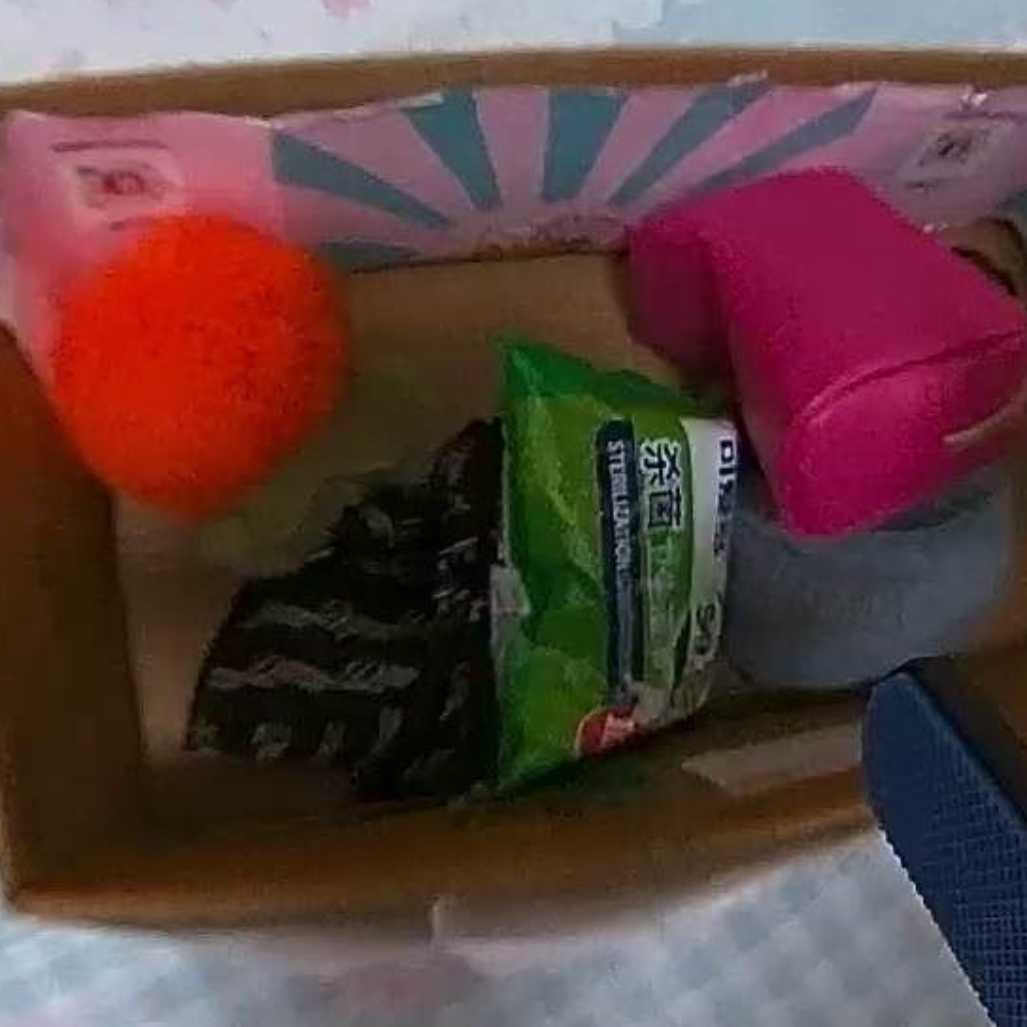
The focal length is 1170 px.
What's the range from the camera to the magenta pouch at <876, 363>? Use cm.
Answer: The depth is 22 cm.
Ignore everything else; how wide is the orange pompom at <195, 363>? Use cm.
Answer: The orange pompom at <195, 363>: about 7 cm.
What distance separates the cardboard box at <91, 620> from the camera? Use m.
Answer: It's roughly 0.28 m from the lens.
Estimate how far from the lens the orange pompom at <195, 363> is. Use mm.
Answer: Depth: 263 mm.
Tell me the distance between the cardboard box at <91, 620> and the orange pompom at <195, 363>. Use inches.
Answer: Around 3 in, point to point.
